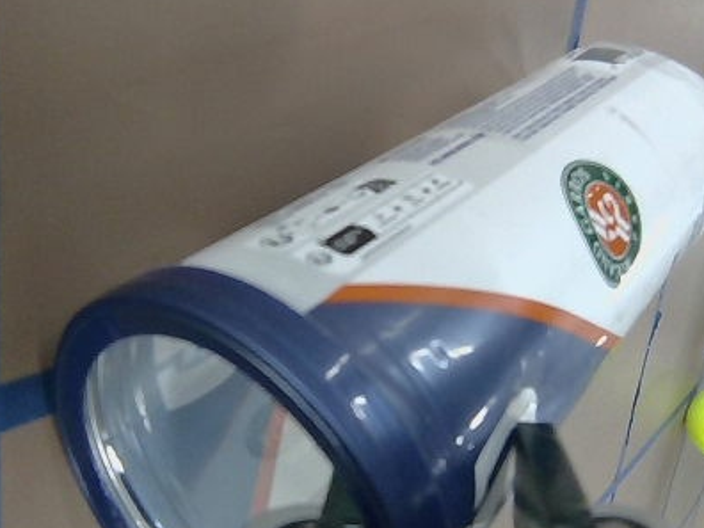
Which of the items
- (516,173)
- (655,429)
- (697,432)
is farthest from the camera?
(697,432)

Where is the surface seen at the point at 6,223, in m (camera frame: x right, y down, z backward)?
(-0.058, -0.007, -0.143)

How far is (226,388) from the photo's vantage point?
18.1cm

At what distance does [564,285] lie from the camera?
167 mm

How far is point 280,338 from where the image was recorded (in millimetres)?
125

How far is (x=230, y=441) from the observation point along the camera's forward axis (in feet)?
0.595

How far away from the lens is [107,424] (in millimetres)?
162

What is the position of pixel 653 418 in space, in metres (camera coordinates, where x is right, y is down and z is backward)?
(0.240, 0.123, -0.652)

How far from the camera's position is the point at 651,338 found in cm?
56.8

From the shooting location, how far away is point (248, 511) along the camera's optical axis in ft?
0.591

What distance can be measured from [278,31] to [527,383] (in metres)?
0.092

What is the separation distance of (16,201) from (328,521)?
2.98 inches

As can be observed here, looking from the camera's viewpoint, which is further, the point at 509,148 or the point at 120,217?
the point at 509,148

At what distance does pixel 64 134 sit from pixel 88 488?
0.227 ft

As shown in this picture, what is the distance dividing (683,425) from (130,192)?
0.734 metres

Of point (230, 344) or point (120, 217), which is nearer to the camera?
point (230, 344)

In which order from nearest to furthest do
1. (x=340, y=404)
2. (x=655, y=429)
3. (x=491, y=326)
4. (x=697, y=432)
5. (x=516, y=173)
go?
(x=340, y=404), (x=491, y=326), (x=516, y=173), (x=655, y=429), (x=697, y=432)

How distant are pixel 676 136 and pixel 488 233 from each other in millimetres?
98

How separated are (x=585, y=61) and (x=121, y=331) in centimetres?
16.6

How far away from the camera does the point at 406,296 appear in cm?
14.1

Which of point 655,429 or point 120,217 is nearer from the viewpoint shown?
point 120,217

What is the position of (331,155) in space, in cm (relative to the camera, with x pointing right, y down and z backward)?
(-0.5, -2.7, -21.1)

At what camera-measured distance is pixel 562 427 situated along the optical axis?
448 mm
